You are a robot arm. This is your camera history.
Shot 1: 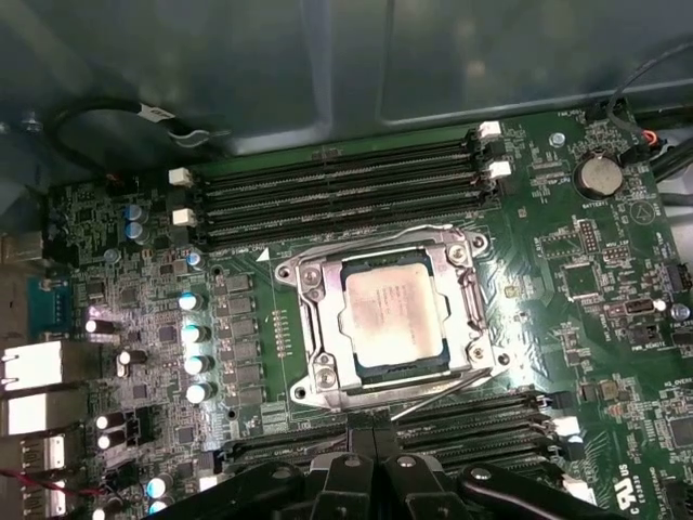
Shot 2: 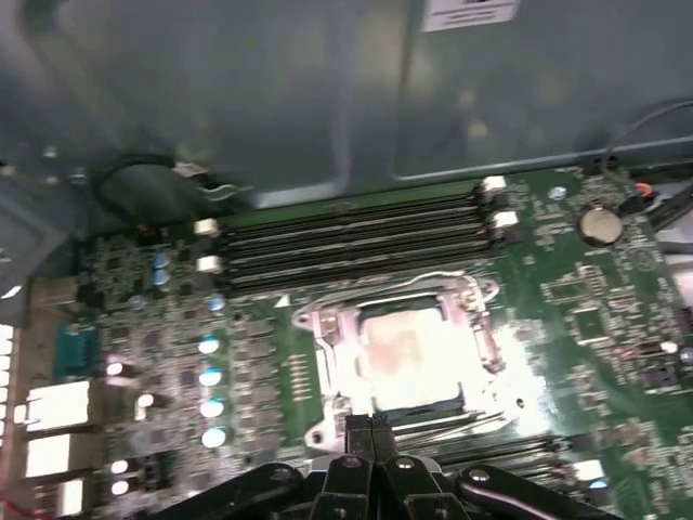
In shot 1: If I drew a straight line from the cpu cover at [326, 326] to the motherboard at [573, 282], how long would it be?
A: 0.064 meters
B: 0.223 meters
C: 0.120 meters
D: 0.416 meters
C
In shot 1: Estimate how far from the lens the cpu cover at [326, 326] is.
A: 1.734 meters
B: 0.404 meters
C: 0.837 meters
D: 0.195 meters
D
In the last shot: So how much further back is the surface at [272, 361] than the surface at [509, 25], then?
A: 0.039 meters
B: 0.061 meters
B
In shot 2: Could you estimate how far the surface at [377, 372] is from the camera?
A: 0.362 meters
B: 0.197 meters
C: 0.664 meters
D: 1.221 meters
B
